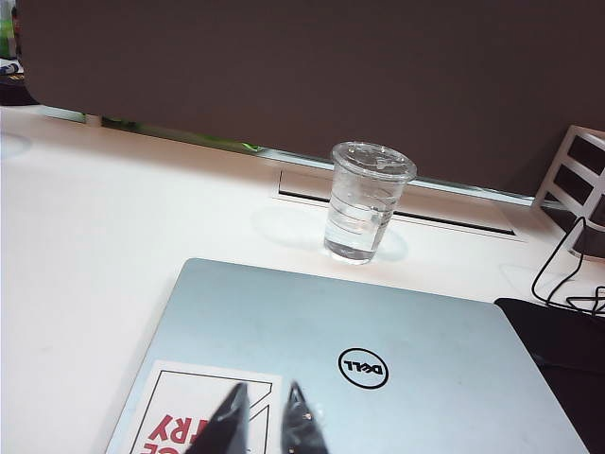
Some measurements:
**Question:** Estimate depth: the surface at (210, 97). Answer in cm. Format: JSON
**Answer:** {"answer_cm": 68.7}

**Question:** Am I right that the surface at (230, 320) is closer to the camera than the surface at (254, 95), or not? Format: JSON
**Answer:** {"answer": true}

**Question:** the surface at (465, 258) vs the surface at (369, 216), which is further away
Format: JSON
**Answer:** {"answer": "surface at (465, 258)"}

